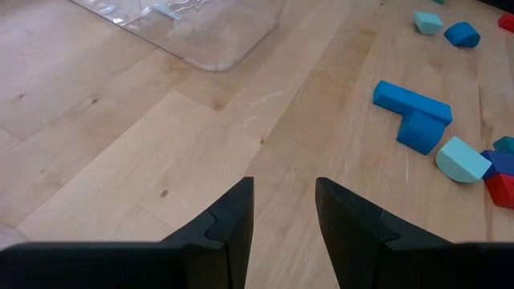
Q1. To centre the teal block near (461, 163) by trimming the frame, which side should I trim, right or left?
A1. Left.

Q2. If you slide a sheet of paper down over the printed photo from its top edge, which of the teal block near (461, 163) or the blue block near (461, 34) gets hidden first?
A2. The blue block.

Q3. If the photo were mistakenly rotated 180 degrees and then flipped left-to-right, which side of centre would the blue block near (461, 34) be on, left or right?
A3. Right.

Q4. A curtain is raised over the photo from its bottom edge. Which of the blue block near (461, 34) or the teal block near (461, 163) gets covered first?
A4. The teal block.

